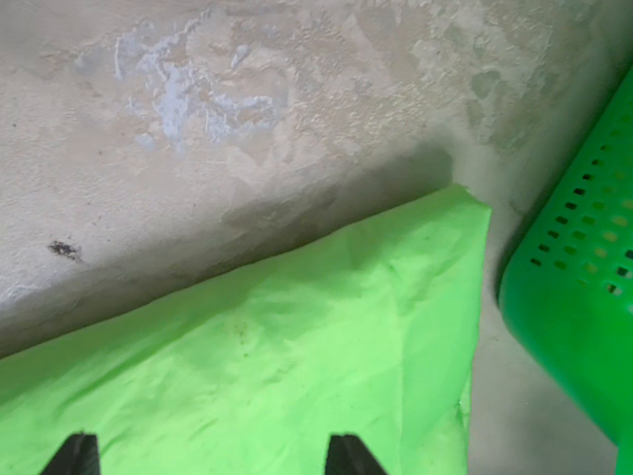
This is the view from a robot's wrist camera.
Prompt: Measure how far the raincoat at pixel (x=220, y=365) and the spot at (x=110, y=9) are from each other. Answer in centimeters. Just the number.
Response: 12

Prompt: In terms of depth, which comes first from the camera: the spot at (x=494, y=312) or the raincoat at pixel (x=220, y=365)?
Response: raincoat at pixel (x=220, y=365)

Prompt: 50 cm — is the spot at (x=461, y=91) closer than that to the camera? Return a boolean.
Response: True

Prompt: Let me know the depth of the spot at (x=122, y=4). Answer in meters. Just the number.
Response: 0.14

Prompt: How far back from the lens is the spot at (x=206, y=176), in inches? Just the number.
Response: 7

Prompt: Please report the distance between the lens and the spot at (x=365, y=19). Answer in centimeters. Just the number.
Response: 19

